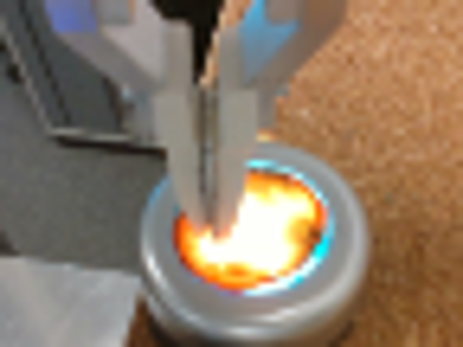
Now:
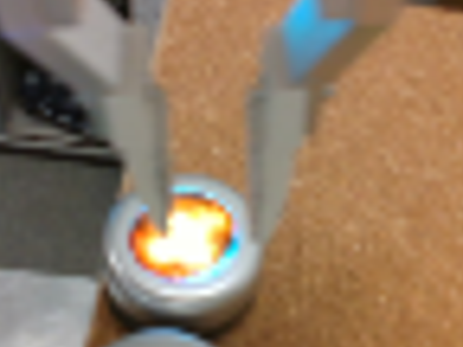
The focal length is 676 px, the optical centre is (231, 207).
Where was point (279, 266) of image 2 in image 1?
[391, 275]
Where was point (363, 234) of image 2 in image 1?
out of view
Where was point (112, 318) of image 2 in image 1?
[152, 341]
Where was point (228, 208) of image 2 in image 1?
[317, 192]
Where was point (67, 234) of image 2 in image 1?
hidden
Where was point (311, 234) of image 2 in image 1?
[439, 230]
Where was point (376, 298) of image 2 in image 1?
out of view
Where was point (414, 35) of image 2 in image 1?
out of view
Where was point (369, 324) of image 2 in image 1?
out of view
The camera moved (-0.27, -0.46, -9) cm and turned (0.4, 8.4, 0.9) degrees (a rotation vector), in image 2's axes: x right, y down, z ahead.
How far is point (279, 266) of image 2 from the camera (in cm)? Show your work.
Match in image 1: (391, 275)
Lens distortion: small
Without the rotation = (391, 275) rotated by (-0.4, -8.4, -0.9) degrees = (290, 276)
Disparity in x = 290 - 279 = 11 px
Pixels from centre = 290 - 231 = 59 px
Depth = (focal length * move right - pixels from centre * move ahead) / disparity = (676 * (-0.27) - 59 * (-9)) / 11 = (-182.52 - (-531)) / 11 = 348.48 / 11 = 31.7 cm
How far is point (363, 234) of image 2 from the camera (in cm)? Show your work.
Match in image 1: out of view, so can't triangulate
Depth by eye ~ 32.9 cm
